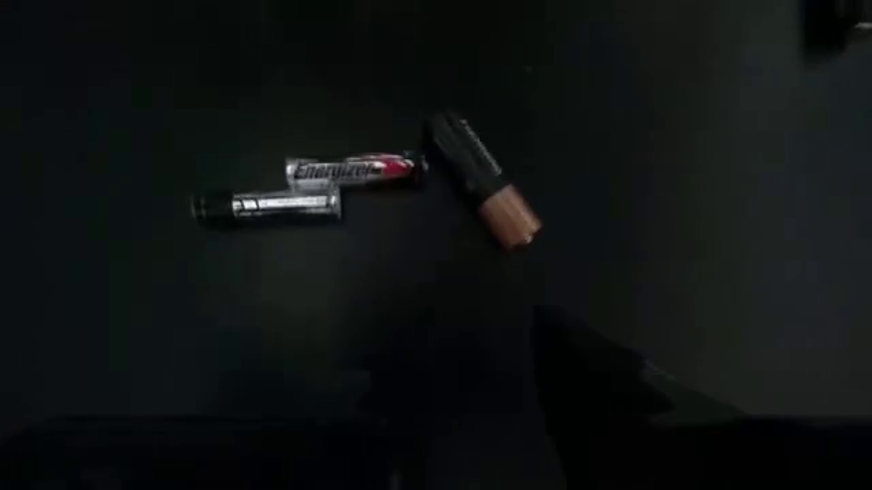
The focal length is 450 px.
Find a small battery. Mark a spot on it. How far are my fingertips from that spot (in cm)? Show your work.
Where the fingertips would meet: at (483, 322), depth ≈ 10.9 cm
Small battery: at (222, 208), depth ≈ 13.4 cm
Ahead = object depth - fingertip depth = 13.4 - 10.9 = 2.5 cm
Right of the fingertips ≈ -7.7 cm
Down from the fingertips ≈ -3.0 cm
Straight-line distance = √(ahead² + right² + down²) = √(2.5² + (-7.7)² + (-3.0)²) = 8.6 cm
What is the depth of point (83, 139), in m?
0.139
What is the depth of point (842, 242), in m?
0.160
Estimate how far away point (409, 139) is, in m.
0.150
